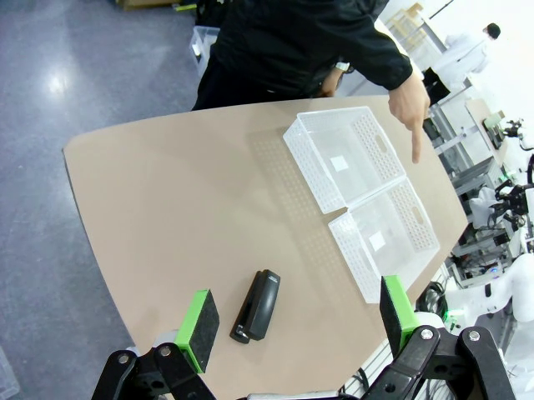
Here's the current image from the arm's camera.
the stapler depth: 426 mm
the stapler tip-to-tip length: 123 mm
